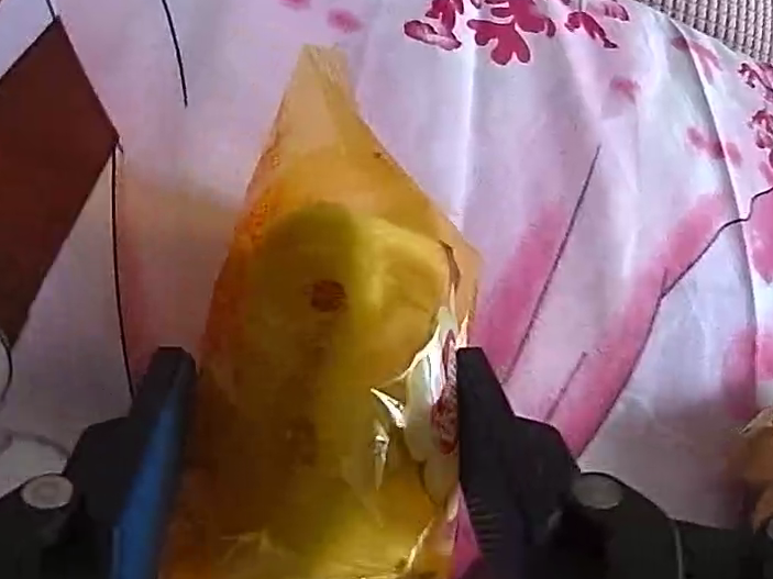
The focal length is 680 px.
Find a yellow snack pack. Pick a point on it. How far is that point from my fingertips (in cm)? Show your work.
Where the fingertips would meet: at (312, 371), depth ≈ 13.1 cm
Yellow snack pack: at (313, 516), depth ≈ 9.8 cm
Ahead = object depth - fingertip depth = 9.8 - 13.1 = -3.3 cm
Right of the fingertips ≈ 0.0 cm
Down from the fingertips ≈ 1.6 cm
Straight-line distance = √(ahead² + right² + down²) = √((-3.3)² + 0.0² + 1.6²) = 3.7 cm
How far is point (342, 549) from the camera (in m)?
0.097
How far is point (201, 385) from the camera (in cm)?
11.0
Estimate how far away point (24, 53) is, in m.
0.158
